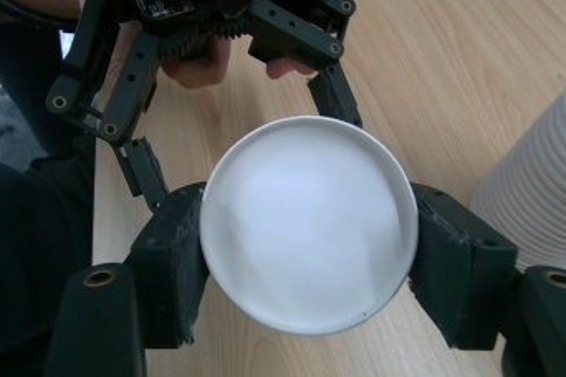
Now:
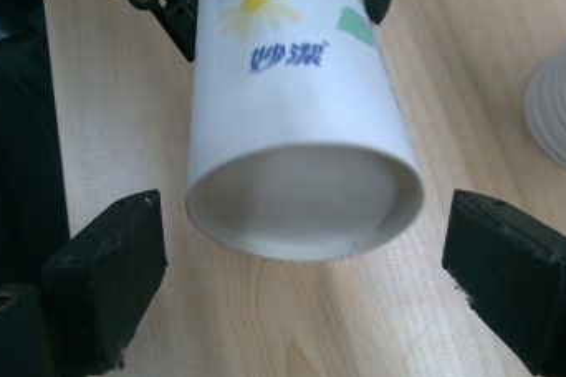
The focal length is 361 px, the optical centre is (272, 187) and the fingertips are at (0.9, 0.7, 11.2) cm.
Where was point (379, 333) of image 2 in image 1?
out of view
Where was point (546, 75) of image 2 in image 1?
[481, 190]
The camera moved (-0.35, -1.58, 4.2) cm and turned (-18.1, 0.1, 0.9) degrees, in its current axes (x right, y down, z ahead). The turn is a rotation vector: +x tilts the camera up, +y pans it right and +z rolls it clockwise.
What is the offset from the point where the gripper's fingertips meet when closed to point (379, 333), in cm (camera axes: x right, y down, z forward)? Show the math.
Match in image 1: out of view, so can't triangulate
Depth by eye ≈ 17.2 cm
Right of the camera = (x − centre x) × depth / focal length = (379 − 272) × 17.2 / 361 = 5.1 cm
Down from the camera = (y − centre y) × depth / focal length = (333 − 187) × 17.2 / 361 = 7.0 cm
Offset = (right, down, depth) − fingertips = (5.1, 7.0, 17.2) − (0.9, 0.7, 11.2) = (4.2, 6.3, 6.0) cm
Between the fingers? no
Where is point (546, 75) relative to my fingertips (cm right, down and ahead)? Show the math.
Match in image 1: (481, 190)
Lens distortion: small
Without the rotation = (481, 190) rotated by (18.1, -0.1, -0.9) degrees = (490, 69)
Disparity in x = 490 − 546 = -56 px
Pixels from centre = 490 − 272 = 218 px
Depth = (focal length × move right − pixels from centre × move ahead) / disparity = (361 × (-0.35) − 218 × 4.2) / (-56) = (-126.35 − 915.6) / (-56) = -1041.95 / (-56) = 18.6 cm
Right of the camera ≈ 14.3 cm
Down from the camera ≈ -5.9 cm
Offset = (right, down, depth) − fingertips = (14.3, -5.9, 18.6) − (0.9, 0.7, 11.2) = (13.4, -6.6, 7.4) cm
Between the fingers? no
